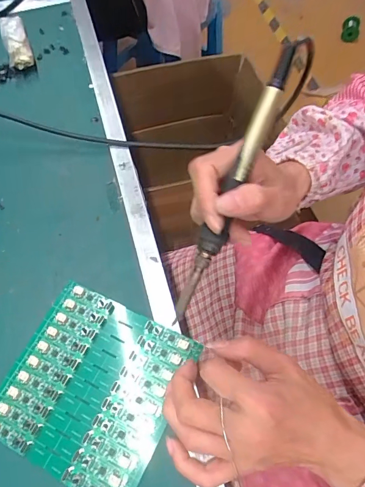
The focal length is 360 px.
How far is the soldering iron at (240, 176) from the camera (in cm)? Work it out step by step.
Edges: (306, 36), (177, 322)
Actual size across the view ≈ 22.4 cm
Apparent size = √((306 − 177)² + (322 − 36)²) = 314 px
Depth = focal length × actual size / apparent size = 360 × 22.4 / 314 = 25.7 cm
